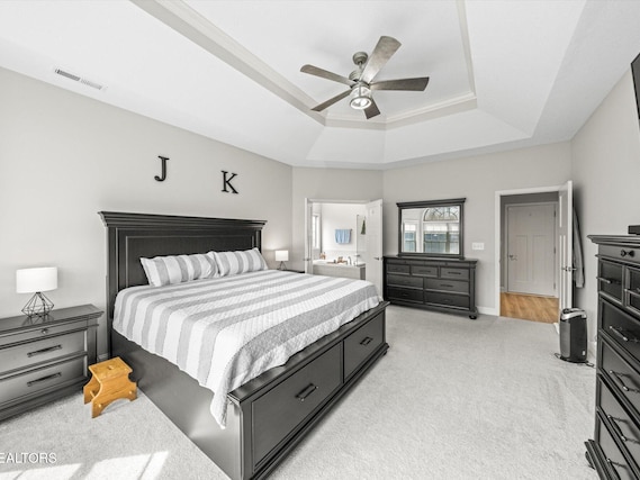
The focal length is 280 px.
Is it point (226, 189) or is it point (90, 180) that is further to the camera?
point (226, 189)

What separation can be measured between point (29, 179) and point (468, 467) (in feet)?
13.3

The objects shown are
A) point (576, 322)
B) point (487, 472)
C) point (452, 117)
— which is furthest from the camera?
point (452, 117)

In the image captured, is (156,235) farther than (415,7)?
Yes

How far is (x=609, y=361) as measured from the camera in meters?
1.46

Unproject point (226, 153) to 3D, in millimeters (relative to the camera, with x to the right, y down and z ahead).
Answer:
(-1435, -1327, 4286)

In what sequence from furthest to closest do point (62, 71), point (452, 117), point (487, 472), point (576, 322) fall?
point (452, 117) → point (576, 322) → point (62, 71) → point (487, 472)

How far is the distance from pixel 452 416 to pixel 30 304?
3696mm

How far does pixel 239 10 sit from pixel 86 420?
11.4ft

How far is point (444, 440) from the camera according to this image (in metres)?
1.92

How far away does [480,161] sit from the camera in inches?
195

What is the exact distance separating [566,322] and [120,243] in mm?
4935

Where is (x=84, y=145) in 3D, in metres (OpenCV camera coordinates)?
(-2.40, -0.96, 2.82)

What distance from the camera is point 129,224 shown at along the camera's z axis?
3037 millimetres

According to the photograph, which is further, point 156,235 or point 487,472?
point 156,235

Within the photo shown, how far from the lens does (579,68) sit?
2.43 meters

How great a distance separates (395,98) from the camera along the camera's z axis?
12.7ft

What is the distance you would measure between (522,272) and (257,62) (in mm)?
6700

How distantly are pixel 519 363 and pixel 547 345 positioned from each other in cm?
82

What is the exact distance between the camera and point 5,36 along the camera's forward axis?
80.2 inches

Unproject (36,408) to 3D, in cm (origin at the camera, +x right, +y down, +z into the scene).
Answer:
(-228, 135, 221)

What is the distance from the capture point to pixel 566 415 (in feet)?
7.17

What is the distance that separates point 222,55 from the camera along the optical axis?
2.75 m
